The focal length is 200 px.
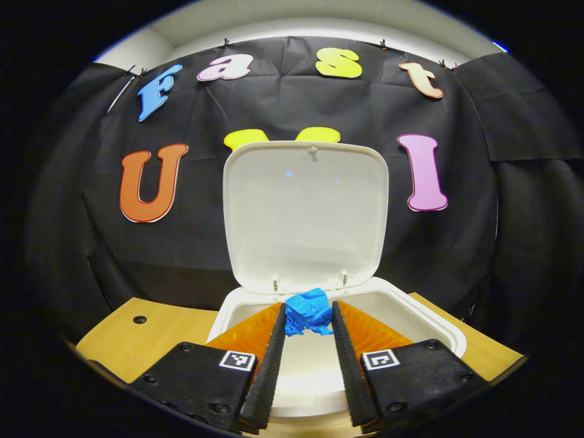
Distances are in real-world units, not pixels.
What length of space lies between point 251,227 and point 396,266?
0.561 meters

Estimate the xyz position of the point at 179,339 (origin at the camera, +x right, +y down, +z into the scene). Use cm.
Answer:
(-30.3, 34.2, 34.6)

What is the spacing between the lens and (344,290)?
0.207 meters

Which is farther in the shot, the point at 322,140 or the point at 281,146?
the point at 322,140

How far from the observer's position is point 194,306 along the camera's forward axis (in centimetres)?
50.5

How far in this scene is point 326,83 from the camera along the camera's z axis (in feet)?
1.762

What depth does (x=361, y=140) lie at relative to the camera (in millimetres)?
537

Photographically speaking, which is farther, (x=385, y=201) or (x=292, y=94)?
(x=292, y=94)

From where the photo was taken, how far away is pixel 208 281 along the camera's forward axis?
0.497 m

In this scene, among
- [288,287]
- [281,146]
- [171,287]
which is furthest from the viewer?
[171,287]

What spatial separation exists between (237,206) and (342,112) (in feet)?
1.849

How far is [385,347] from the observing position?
0.226ft

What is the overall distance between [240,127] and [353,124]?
0.354m

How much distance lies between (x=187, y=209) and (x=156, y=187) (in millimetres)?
152

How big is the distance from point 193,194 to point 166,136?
0.271m

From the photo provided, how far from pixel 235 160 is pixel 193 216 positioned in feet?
1.282

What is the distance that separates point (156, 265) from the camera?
1.594 feet

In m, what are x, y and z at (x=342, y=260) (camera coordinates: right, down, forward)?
(0.057, 0.053, 0.209)

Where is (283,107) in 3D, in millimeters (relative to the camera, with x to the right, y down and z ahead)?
(-38, -403, 525)

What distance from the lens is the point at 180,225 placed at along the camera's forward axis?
49.8 centimetres

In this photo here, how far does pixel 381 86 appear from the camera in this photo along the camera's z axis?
53.5 centimetres

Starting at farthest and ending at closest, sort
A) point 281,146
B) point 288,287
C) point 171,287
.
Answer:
1. point 171,287
2. point 288,287
3. point 281,146

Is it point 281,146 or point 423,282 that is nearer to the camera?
point 281,146
